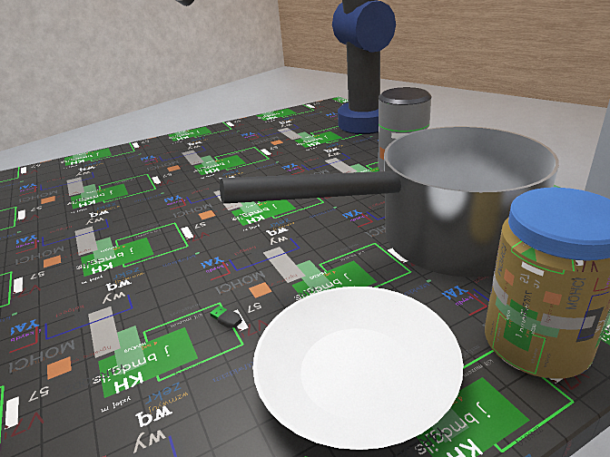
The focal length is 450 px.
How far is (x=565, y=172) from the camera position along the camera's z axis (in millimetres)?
2320

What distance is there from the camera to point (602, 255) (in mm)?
264

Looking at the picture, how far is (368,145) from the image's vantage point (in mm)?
743

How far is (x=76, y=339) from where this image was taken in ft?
1.341

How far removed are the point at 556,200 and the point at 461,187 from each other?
0.255 m

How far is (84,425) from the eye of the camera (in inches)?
13.04

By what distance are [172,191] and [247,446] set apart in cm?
42.9

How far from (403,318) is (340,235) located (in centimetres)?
16.4

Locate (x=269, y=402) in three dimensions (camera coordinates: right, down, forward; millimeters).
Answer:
(-24, 118, 306)

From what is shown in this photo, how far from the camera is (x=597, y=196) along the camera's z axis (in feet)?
0.997

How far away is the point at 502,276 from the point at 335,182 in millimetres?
163

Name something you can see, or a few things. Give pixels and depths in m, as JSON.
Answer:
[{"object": "jar", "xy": [556, 279], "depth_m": 0.277}, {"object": "USB stick", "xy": [226, 316], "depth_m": 0.405}, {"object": "pot", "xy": [427, 210], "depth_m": 0.413}, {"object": "plate", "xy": [358, 367], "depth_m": 0.347}]

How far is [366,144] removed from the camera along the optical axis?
0.748m

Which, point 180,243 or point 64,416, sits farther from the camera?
point 180,243

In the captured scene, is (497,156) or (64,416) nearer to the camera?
(64,416)

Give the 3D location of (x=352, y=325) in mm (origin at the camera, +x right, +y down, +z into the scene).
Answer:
(41, 83, 384)

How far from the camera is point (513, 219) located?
296mm
